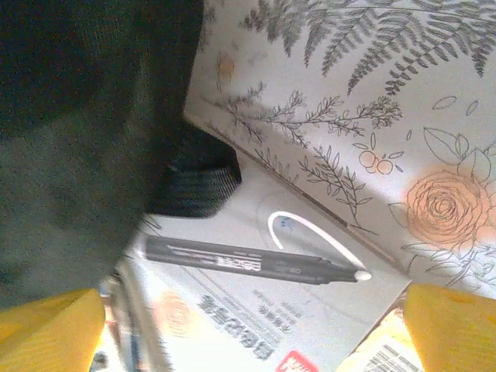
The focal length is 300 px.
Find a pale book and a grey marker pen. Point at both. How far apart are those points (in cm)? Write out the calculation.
Pale book: pixel (232, 328), depth ≈ 15.6 cm
Grey marker pen: pixel (248, 261), depth ≈ 15.5 cm
Offset in the image plane ≈ 3.6 cm
Depth offset = 15.6 - 15.5 = 0.1 cm
Straight-line distance = sqrt(offset in the image plane^2 + depth offset^2) = sqrt(3.6^2 + 0.1^2) = 3.6 cm
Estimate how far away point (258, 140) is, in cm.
18.8
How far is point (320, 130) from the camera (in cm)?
17.9
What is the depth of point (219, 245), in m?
0.158
